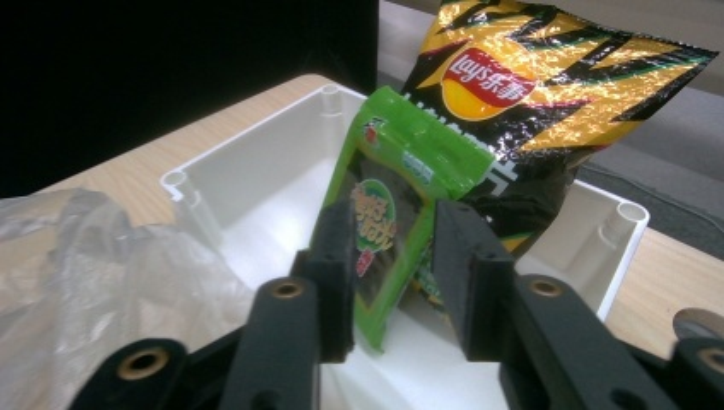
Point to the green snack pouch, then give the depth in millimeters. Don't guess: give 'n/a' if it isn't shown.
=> (388, 212), 239 mm
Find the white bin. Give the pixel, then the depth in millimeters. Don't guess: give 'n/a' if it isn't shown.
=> (258, 180), 350 mm
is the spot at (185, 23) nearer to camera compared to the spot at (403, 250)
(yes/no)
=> no
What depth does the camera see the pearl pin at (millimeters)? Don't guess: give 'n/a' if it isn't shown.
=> n/a
